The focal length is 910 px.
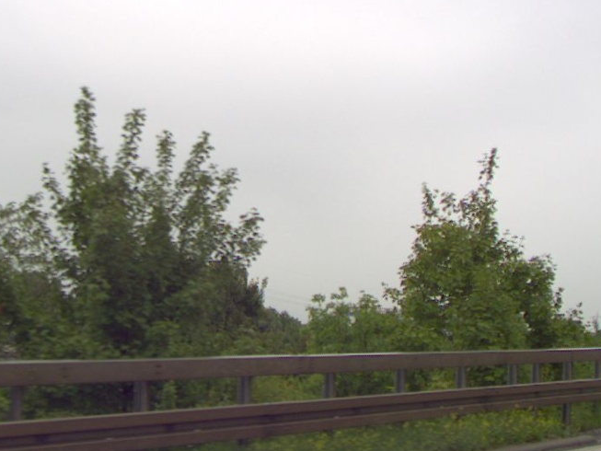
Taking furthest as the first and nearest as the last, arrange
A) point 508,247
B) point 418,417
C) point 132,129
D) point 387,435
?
point 508,247 → point 132,129 → point 418,417 → point 387,435

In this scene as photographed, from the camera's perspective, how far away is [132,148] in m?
14.1

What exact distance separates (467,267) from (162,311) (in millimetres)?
10351

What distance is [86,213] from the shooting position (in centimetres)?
1577

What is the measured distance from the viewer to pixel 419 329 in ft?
74.6

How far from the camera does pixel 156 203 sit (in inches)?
531

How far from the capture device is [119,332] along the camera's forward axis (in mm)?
15174

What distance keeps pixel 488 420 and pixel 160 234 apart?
17.2 feet

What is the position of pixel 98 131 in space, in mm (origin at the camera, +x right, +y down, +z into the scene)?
(-3270, -1480, 14610)

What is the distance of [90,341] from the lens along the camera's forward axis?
1320cm

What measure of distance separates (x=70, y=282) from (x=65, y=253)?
1.57 feet

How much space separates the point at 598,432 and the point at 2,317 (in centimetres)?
891

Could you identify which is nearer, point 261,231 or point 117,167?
point 117,167

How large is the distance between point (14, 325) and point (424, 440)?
7236 mm

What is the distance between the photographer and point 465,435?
1071 centimetres

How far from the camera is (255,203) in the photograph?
15168 millimetres

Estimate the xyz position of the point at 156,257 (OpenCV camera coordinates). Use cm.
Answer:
(-227, 47, 1427)

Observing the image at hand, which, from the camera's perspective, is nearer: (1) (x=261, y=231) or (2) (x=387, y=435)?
(2) (x=387, y=435)

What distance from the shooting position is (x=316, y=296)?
23151 millimetres

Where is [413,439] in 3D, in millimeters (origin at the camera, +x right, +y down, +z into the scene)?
(1203, 2249, 10117)

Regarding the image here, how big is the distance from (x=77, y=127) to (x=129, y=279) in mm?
2447

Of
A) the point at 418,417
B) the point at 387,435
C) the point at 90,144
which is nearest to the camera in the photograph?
the point at 387,435

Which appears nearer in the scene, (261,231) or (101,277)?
(101,277)
